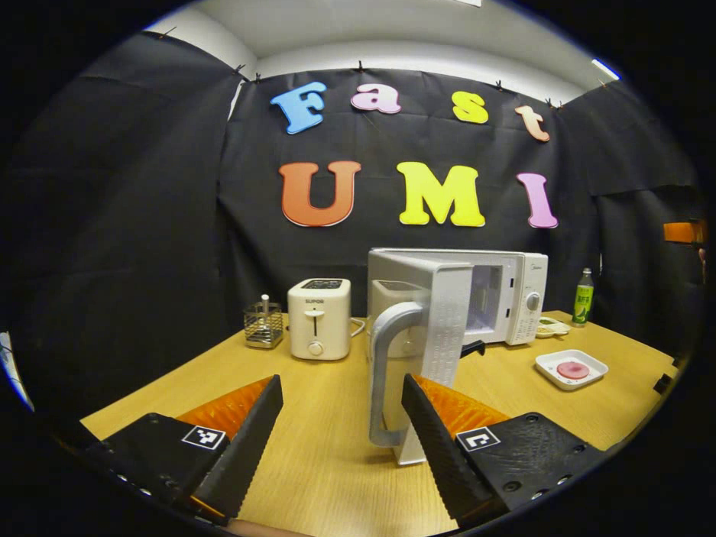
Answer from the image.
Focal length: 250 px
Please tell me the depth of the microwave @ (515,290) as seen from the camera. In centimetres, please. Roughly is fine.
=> 44 centimeters
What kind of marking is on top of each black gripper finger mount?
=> A black-and-white square marker
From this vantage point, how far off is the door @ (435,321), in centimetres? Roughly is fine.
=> 15 centimeters
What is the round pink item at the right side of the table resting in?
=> The round pink item is resting in a white tray.
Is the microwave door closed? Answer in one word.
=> No
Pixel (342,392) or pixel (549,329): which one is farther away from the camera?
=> pixel (549,329)
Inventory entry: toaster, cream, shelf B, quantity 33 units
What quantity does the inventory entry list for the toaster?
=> 33 units
